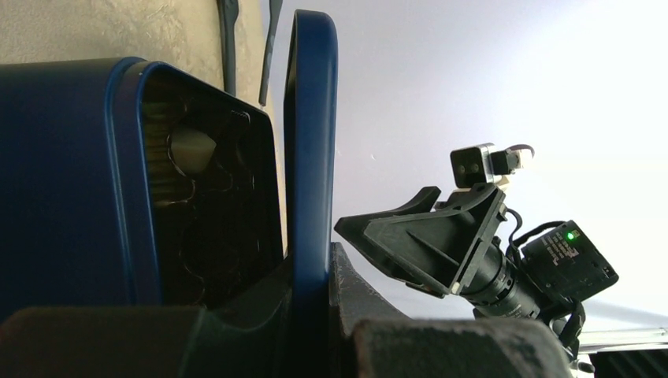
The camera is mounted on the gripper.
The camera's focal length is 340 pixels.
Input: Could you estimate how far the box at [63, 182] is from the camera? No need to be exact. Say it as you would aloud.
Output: Nine centimetres
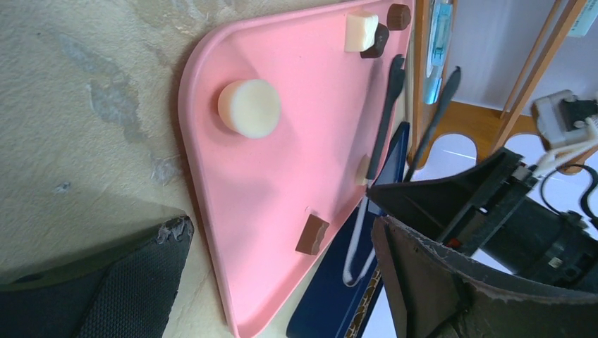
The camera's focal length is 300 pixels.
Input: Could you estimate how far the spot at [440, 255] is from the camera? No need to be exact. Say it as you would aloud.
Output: Ten centimetres
